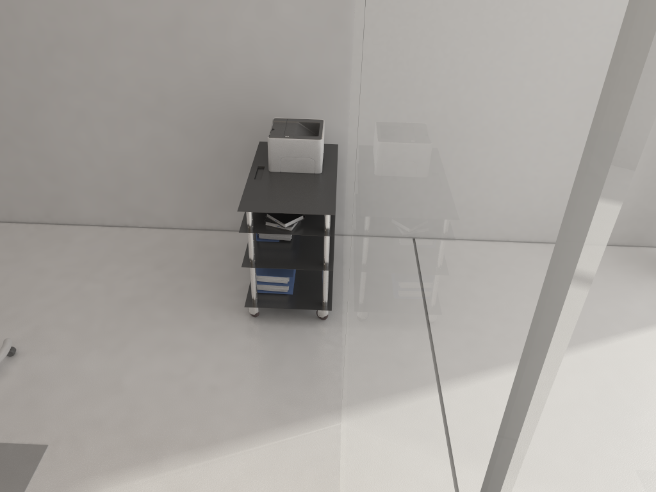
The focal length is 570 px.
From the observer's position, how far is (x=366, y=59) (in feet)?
5.33

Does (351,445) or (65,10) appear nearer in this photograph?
(351,445)

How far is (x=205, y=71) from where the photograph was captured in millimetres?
3935

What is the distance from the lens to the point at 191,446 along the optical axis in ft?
9.71

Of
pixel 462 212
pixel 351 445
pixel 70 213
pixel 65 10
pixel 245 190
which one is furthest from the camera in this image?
pixel 70 213

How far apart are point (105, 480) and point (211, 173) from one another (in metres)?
2.35

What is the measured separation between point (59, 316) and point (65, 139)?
4.52 ft

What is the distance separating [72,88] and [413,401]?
421cm

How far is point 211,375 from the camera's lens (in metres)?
3.37

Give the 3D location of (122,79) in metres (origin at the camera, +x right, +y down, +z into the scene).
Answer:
(-1.45, -1.17, 3.99)

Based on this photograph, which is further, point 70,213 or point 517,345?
point 70,213

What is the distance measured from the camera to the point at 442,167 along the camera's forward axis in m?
0.39

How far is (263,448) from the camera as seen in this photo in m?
2.96

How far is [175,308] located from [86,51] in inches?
73.2

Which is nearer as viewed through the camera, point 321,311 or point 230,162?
point 321,311

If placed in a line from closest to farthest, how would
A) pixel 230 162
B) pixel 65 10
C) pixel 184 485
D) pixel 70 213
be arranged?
pixel 184 485, pixel 65 10, pixel 230 162, pixel 70 213

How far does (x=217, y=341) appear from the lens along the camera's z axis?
361 centimetres

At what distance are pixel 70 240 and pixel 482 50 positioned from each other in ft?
15.4

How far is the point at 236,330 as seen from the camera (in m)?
3.69

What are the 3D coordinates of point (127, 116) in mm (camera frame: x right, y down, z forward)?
(-1462, -945, 4137)

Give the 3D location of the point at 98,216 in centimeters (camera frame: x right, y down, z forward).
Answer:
(-187, -24, 463)

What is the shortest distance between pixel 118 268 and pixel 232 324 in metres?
1.10

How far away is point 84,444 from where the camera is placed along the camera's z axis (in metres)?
2.95
